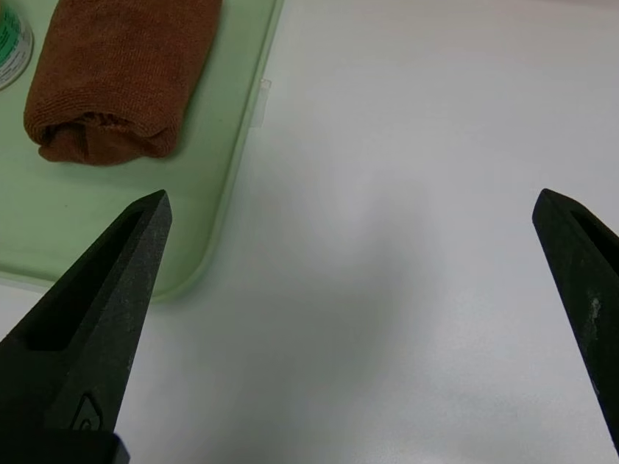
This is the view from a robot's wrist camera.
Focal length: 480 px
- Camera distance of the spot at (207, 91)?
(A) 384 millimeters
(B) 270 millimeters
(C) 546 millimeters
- (B)
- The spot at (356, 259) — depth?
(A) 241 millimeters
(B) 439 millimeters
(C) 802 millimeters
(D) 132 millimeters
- (A)
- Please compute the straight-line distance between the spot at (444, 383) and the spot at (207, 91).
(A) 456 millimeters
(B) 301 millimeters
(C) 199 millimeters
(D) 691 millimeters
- (C)
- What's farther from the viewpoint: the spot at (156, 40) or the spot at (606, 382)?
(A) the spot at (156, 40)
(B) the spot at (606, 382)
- (A)
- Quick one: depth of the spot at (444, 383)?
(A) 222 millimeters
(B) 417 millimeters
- (A)
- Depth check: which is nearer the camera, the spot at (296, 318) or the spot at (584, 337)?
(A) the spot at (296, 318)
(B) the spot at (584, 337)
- (B)
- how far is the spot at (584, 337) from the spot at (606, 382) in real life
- 10 millimeters
